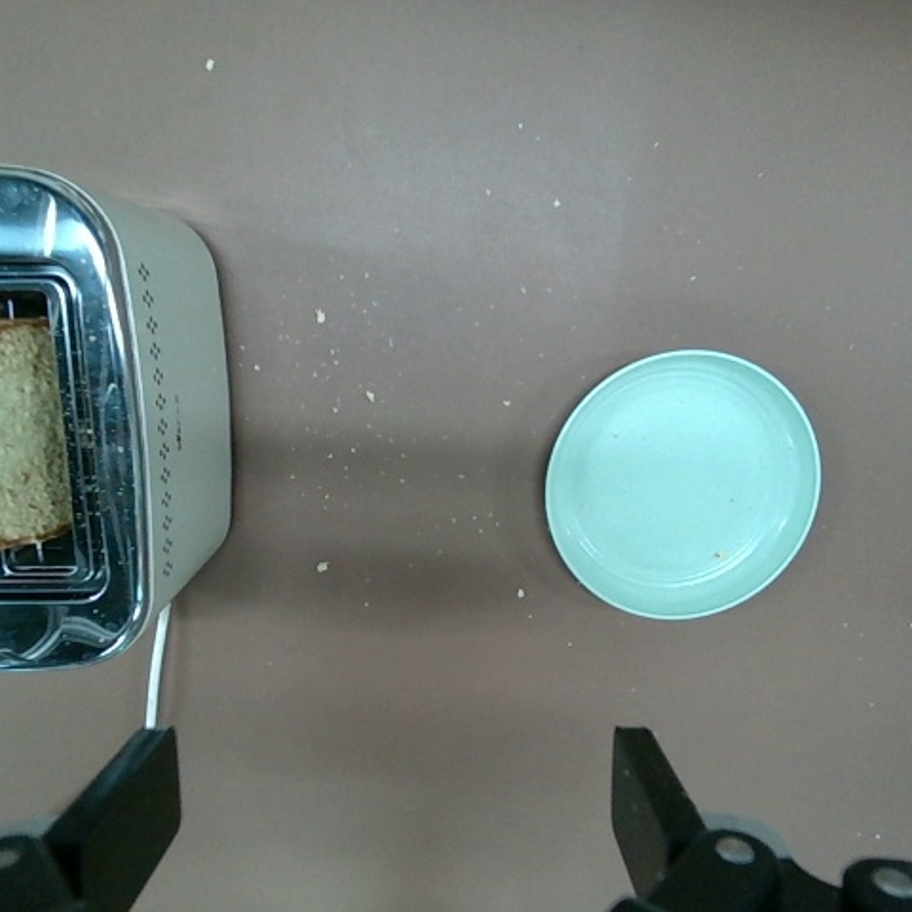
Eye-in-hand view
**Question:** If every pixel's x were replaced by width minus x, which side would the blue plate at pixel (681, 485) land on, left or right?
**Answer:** left

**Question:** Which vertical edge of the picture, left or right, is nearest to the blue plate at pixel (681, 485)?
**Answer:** right

